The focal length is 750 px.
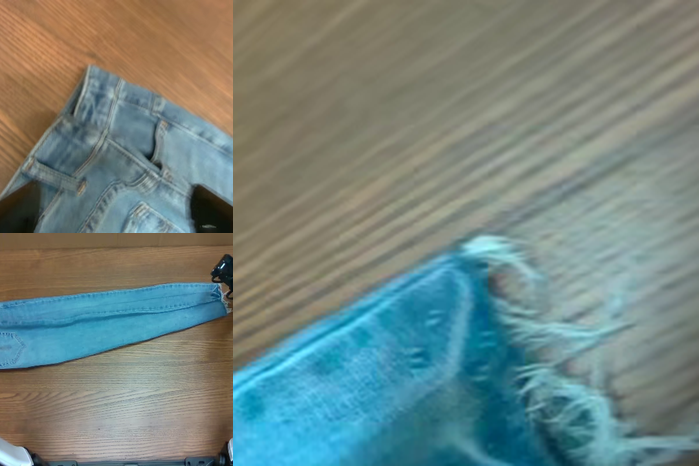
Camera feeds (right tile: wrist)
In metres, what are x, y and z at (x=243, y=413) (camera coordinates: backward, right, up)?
(-0.225, -0.069, -0.056)

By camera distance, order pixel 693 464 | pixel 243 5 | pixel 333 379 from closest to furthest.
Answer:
pixel 693 464, pixel 333 379, pixel 243 5

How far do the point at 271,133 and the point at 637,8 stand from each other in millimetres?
115

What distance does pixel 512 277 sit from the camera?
21.6 centimetres

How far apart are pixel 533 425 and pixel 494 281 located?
0.040 metres

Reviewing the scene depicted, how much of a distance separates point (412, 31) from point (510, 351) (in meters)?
0.101

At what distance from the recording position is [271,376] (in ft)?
0.738

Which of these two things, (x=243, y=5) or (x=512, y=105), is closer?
(x=512, y=105)

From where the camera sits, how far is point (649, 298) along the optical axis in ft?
0.680

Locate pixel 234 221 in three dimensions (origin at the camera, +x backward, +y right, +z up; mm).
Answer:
(-239, -76, 4)

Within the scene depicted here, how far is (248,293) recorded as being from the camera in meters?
0.235

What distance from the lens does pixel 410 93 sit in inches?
9.07

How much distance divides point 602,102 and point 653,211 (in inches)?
1.30

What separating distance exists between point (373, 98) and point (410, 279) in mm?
58

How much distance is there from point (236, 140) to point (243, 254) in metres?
0.038

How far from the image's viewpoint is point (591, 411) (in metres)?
0.206

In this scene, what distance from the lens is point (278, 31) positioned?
0.801 ft

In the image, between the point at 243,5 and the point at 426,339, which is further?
the point at 243,5

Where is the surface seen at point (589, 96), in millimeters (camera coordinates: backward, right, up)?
(-218, 33, 38)

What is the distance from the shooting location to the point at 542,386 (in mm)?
210

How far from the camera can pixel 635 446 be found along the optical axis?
0.203 meters

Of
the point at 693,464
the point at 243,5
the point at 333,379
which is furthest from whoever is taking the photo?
the point at 243,5

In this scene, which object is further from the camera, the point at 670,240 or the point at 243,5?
the point at 243,5
